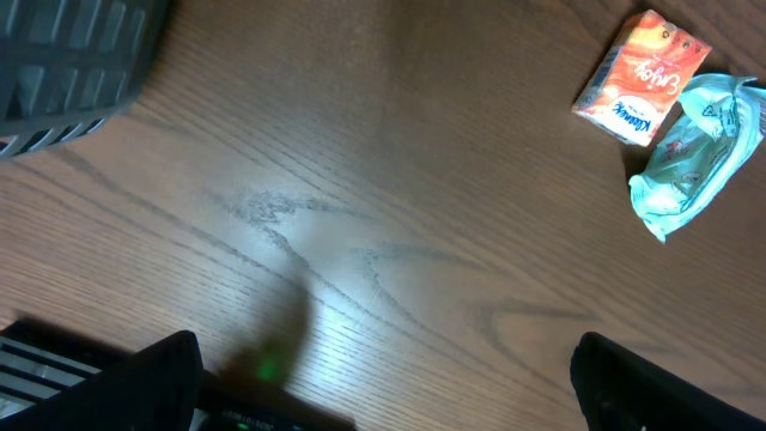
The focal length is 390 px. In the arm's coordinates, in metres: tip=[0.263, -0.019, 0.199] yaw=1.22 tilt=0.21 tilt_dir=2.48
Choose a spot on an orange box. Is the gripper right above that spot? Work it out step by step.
Orange box: pixel (655, 55)
Spot straight below the gripper: (367, 188)
Error right in the image ≈ 0.189 m
Error up in the image ≈ 0.096 m
Image right, in the arm's axes = (cos(yaw), sin(yaw)) = (cos(1.22), sin(1.22)) = (0.344, 0.939)
Image up, in the arm's axes = (-sin(yaw), cos(yaw)) = (-0.939, 0.344)
Move = error right × image right + error up × image up = 0.189 × (0.344, 0.939) + 0.096 × (-0.939, 0.344) = (-0.025, 0.210) m
Target = tip + move = (0.263, -0.019) + (-0.025, 0.210) = (0.238, 0.191) m
Length of the move = √((-0.025)² + 0.210²) = 0.211 m
Lined up (within 0.02 m)? 0.211 ≥ 0.02, so no
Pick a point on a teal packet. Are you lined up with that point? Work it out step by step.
Teal packet: pixel (711, 141)
Spot straight below the gripper: (367, 188)
Error right in the image ≈ 0.238 m
Error up in the image ≈ 0.040 m
Image right, in the arm's axes = (cos(yaw), sin(yaw)) = (cos(1.22), sin(1.22)) = (0.344, 0.939)
Image up, in the arm's axes = (-sin(yaw), cos(yaw)) = (-0.939, 0.344)
Move = error right × image right + error up × image up = 0.238 × (0.344, 0.939) + 0.040 × (-0.939, 0.344) = (0.044, 0.237) m
Target = tip + move = (0.263, -0.019) + (0.044, 0.237) = (0.307, 0.218) m
Length of the move = √(0.044² + 0.237²) = 0.241 m
Lined up (within 0.02 m)? 0.241 ≥ 0.02, so no
